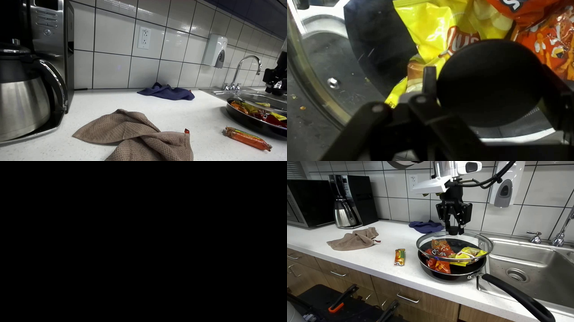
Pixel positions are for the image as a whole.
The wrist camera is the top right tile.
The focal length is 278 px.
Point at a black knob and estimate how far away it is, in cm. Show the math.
Location: (489, 81)
Opposite edges: (488, 40), (493, 126)
Apparent size = sqrt((493 - 488)^2 + (126 - 40)^2) = 86 px
True size: about 4.9 cm
Depth = focal length * true size / apparent size = 278 * 4.9 / 86 = 15.8 cm
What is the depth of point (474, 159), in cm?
8.0
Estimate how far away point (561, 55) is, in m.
0.254
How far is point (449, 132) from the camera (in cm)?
9.5
